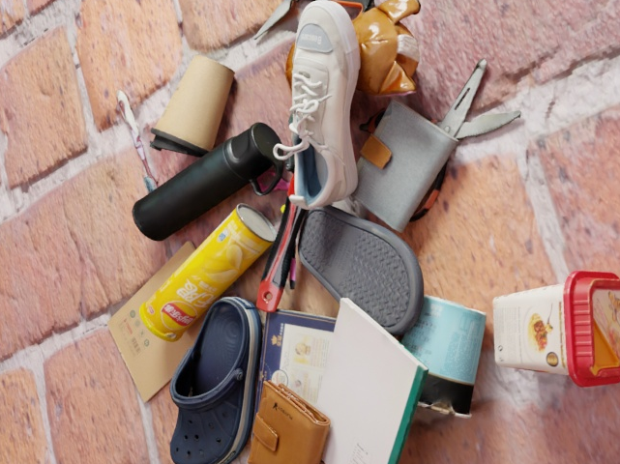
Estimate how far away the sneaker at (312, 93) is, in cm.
102.2
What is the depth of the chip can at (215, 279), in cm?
121.0
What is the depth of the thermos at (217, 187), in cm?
122.2
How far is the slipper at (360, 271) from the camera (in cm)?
107.0
